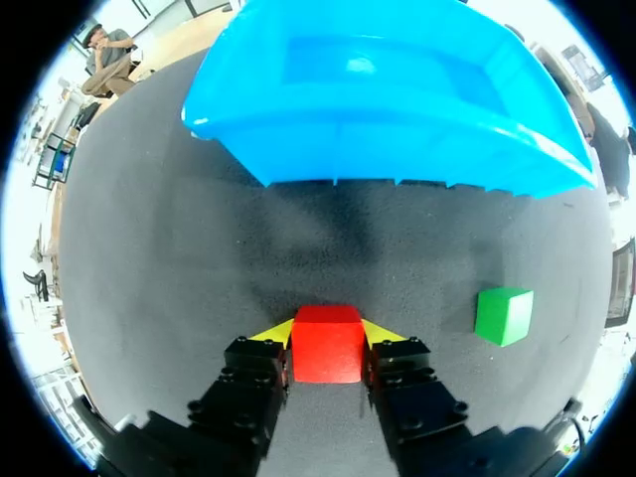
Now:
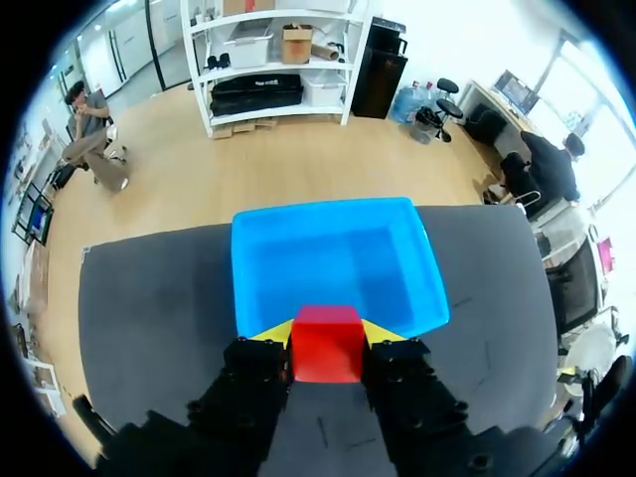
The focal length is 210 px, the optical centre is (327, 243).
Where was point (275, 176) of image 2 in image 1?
hidden
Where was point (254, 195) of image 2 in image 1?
hidden
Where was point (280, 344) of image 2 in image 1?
on the gripper
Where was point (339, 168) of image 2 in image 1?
hidden
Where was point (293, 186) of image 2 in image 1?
hidden
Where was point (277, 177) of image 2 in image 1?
hidden
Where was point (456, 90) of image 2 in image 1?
out of view
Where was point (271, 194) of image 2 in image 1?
hidden
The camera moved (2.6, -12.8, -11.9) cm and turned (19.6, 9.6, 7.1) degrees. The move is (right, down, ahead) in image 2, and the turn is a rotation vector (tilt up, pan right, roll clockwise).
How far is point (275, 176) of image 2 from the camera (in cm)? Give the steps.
Match in image 1: hidden, so can't triangulate
Depth by eye ≈ 121.3 cm
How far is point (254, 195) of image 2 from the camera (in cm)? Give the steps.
Match in image 1: hidden, so can't triangulate
Depth by eye ≈ 114.2 cm
